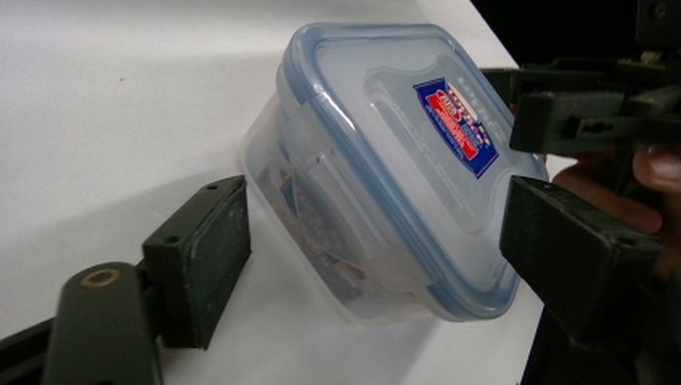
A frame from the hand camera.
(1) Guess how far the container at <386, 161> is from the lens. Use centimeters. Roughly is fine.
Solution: approx. 9 cm
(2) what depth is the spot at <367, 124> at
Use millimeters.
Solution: approx. 88 mm
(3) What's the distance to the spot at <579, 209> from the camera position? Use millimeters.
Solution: approx. 71 mm
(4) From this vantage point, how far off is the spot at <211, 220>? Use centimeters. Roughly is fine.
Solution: approx. 7 cm
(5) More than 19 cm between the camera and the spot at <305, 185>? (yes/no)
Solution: no
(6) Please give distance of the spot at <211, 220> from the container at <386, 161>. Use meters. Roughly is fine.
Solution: approx. 0.04 m
